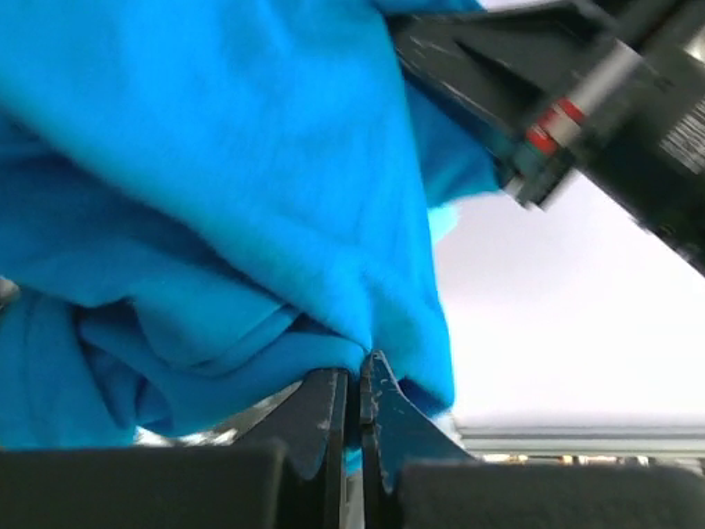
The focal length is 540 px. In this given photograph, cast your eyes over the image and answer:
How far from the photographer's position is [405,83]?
0.22 m

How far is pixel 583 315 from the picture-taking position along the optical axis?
24.06 inches

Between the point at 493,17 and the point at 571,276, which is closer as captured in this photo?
the point at 493,17

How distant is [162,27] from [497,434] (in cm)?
78.7

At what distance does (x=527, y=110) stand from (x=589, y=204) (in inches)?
13.26

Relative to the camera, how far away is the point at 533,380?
71.7 centimetres

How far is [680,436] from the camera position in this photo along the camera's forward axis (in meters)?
0.71

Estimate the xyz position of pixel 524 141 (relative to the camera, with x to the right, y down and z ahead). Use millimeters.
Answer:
(58, -41, 183)

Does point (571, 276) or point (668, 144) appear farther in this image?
point (571, 276)

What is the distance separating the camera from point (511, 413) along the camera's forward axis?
30.91 inches

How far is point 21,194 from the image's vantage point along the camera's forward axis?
0.449 ft

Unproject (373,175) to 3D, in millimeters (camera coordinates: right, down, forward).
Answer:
(6, -27, 165)

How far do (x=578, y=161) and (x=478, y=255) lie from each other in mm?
400

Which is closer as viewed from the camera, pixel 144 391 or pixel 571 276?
pixel 144 391

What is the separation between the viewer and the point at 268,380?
124 mm

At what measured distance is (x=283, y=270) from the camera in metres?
0.13

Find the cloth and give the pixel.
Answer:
[194,183]

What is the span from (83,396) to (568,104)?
171mm
